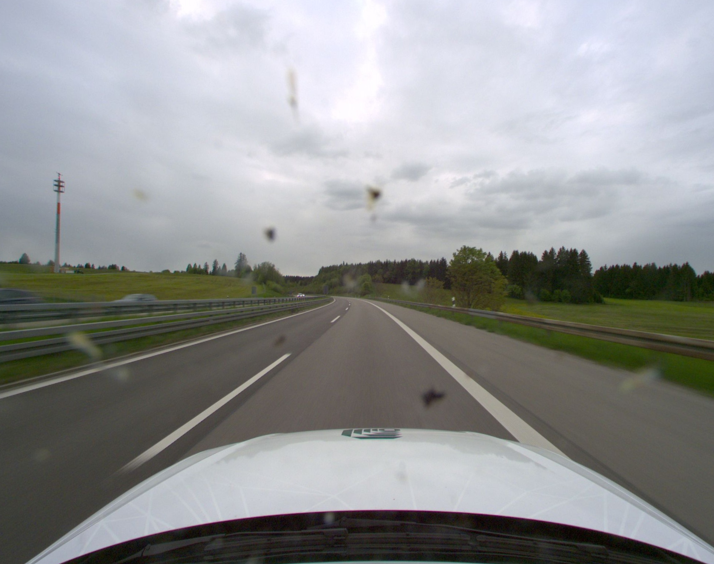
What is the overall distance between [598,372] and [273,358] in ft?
22.7

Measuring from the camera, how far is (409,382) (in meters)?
6.01

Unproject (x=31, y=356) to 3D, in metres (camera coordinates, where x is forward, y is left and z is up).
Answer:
(7.55, 6.71, -1.53)

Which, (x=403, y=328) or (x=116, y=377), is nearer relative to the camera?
(x=116, y=377)

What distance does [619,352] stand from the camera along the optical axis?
24.4 feet

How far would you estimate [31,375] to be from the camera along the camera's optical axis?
22.9 ft

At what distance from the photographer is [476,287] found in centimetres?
3989

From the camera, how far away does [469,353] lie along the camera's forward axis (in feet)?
28.6

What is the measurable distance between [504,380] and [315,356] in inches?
179

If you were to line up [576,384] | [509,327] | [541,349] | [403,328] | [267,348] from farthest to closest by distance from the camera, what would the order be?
[403,328] > [509,327] > [267,348] > [541,349] > [576,384]

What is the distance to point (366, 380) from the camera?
6201mm

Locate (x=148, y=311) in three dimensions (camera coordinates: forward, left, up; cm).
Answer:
(1549, 884, -123)

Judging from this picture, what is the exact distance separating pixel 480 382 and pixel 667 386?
2827 mm

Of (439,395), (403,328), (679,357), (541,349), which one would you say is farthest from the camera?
(403,328)

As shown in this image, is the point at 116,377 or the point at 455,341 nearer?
the point at 116,377

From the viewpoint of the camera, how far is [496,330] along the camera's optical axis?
13608 mm

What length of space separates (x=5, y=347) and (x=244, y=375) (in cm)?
444

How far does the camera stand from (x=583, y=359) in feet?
25.5

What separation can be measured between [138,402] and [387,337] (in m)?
8.35

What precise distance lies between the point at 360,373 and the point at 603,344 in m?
5.87

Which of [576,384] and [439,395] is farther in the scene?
[576,384]

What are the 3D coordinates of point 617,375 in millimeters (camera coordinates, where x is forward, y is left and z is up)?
(6162, -4620, -1631)

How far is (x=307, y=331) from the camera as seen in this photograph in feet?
48.8
